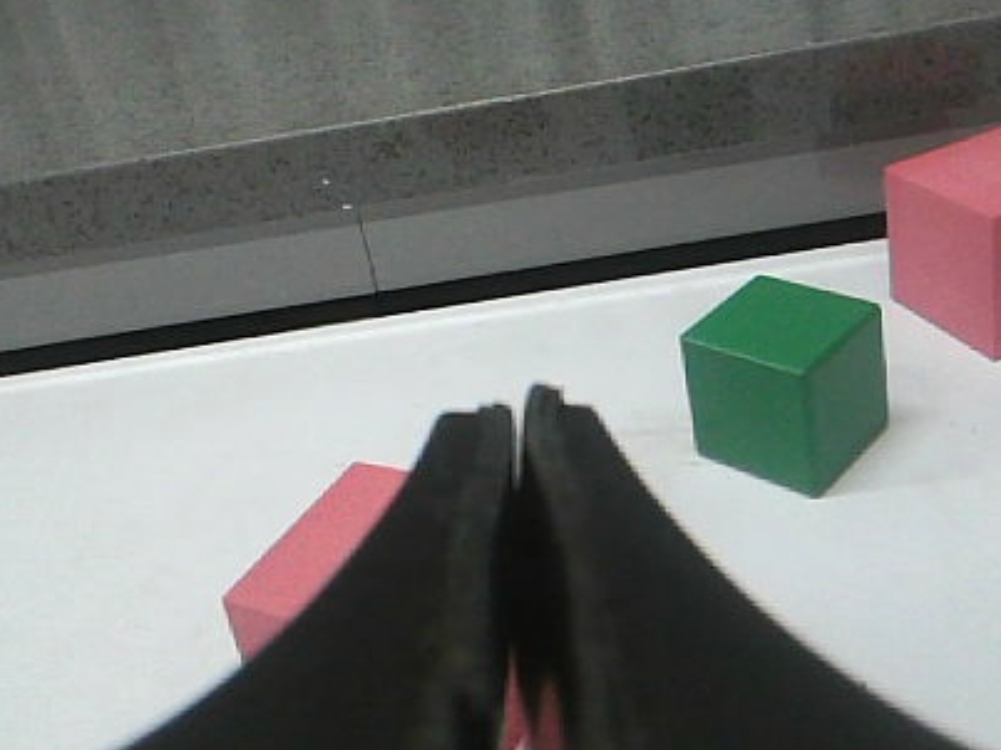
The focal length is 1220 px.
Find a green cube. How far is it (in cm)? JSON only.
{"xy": [786, 366], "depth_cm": 38.7}
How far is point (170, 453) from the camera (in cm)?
50.0
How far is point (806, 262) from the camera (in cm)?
54.9
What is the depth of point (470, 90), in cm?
54.5
